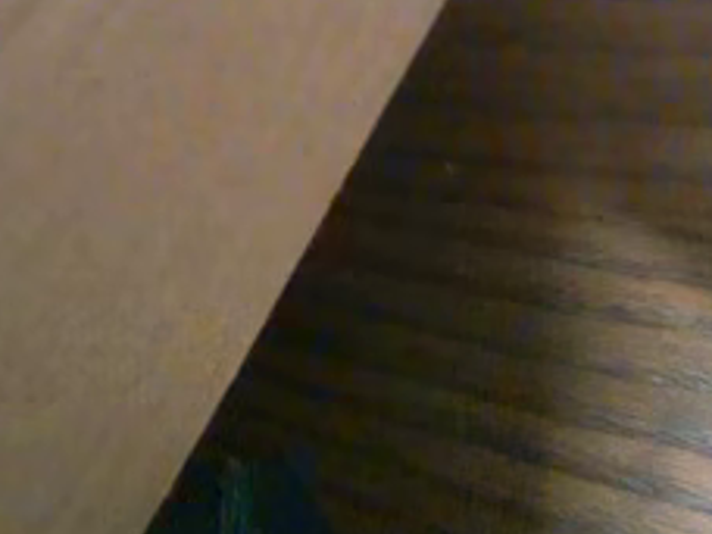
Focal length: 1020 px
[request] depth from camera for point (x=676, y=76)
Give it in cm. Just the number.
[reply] 12.7
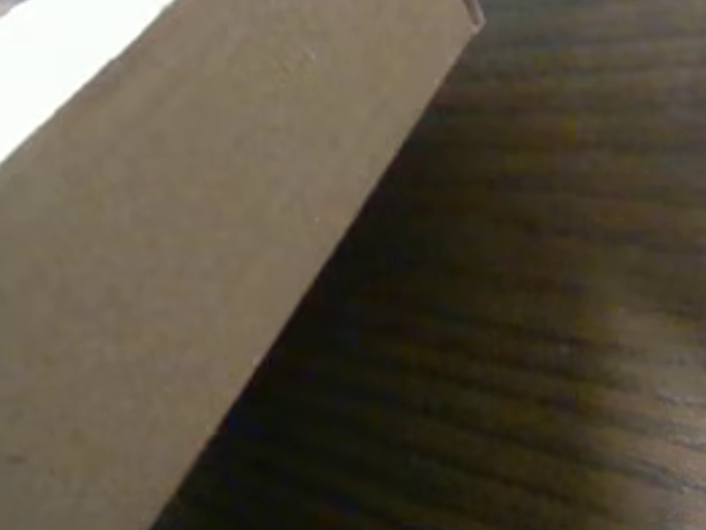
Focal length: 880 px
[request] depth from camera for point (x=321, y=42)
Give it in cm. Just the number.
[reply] 11.1
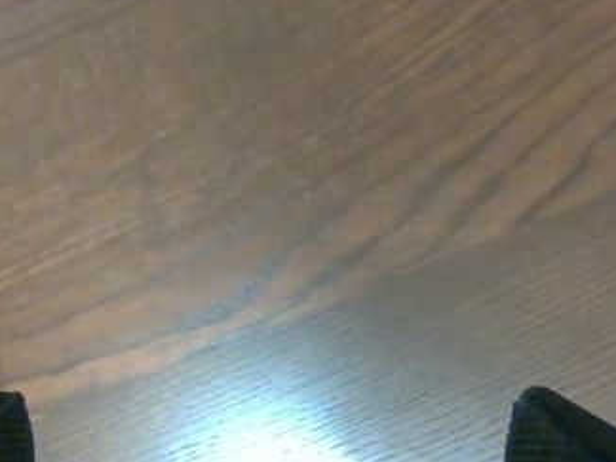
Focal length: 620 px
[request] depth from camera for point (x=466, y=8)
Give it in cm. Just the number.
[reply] 32.0
